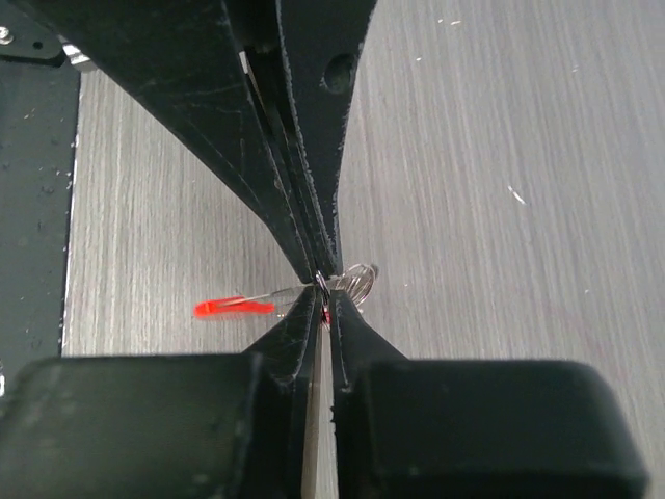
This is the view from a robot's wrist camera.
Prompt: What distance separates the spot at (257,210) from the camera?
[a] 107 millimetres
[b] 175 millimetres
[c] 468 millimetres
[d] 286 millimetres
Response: [a]

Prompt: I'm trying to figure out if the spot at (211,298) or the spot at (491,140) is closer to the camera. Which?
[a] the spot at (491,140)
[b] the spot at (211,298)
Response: [b]

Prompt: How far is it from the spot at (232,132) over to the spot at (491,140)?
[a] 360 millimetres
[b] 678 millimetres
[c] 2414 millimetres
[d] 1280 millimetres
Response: [a]

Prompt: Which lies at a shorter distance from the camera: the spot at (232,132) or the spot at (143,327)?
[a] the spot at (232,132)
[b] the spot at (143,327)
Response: [a]

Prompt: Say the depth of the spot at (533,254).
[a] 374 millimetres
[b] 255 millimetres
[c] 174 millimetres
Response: [a]

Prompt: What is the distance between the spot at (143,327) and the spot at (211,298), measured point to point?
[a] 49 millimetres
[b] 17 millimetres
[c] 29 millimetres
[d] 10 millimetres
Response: [a]

